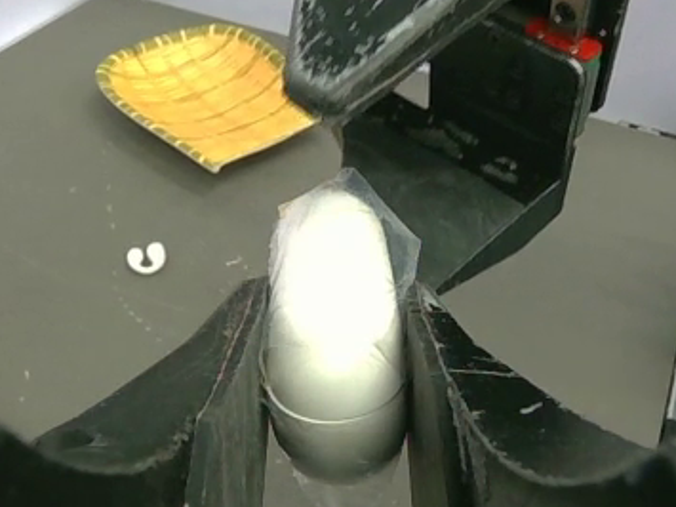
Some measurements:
Prompt: Please determine how far apart point <46, 342> and point <650, 475> are. Answer in m. Tell me briefly.
Response: The distance is about 0.515 meters.

Prompt: Check whether the distance from the camera to point <189, 18> is below 1 meter.
Response: yes

Prompt: distance camera point <271, 365>
Answer in m. Tell me briefly.
Response: Its depth is about 0.122 meters.

Prompt: Find the distance between point <650, 475> and the camera. Answer in m. Tell me briefly.
Response: Approximately 0.034 meters.

Prompt: Measure the straight-line distance from point <299, 376> to point <572, 365>. Answer in m. Tell me briefly.
Response: Around 0.418 meters.

Prompt: Would point <299, 376> be more than 0.17 meters from the camera in this shot?
Response: no

Prompt: Which one is more distant from the lens: point <46, 342> or point <170, 425>? Tell me briefly.
Response: Looks like point <46, 342>.

Prompt: Checking: how far is point <572, 365> from my camera right now, in m? Tell me briefly.
Response: It's roughly 0.500 meters from the lens.

